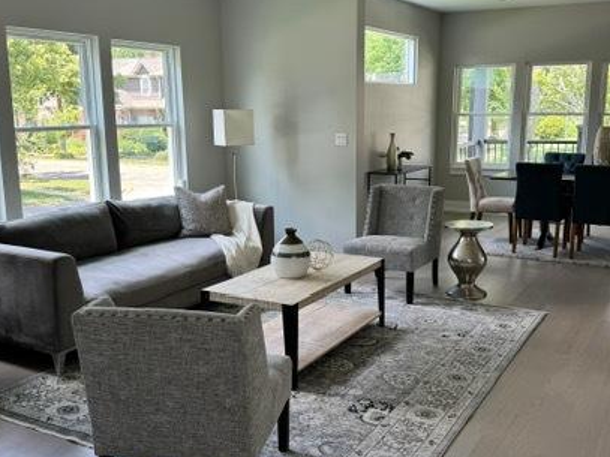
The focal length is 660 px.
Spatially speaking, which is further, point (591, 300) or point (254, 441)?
point (591, 300)

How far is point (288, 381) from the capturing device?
8.69ft

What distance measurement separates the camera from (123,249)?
5002mm

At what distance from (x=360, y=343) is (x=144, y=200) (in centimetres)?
231

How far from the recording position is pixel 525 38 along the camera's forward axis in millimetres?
8633

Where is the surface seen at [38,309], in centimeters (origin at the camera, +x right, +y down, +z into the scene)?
(-147, 45, 368)

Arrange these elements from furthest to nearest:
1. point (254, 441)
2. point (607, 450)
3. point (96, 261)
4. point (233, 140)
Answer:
point (233, 140), point (96, 261), point (607, 450), point (254, 441)

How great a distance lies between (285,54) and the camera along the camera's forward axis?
6.19 m

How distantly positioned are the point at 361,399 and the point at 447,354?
2.71 feet

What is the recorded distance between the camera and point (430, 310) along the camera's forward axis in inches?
188

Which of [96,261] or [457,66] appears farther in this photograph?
[457,66]

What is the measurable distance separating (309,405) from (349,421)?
0.26 metres

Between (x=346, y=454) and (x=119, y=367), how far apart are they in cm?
112

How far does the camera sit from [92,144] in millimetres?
5422

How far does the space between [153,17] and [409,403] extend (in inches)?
162

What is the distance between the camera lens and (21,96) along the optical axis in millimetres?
4831

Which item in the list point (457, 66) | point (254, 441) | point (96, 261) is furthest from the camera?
point (457, 66)

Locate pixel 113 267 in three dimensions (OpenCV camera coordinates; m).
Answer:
(-1.27, 0.26, 4.40)

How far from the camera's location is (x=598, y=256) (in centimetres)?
641

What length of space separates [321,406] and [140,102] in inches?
141

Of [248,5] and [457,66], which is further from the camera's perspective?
[457,66]

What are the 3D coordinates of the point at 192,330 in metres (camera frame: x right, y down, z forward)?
(-0.36, 0.33, 2.11)

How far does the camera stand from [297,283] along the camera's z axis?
3838 millimetres
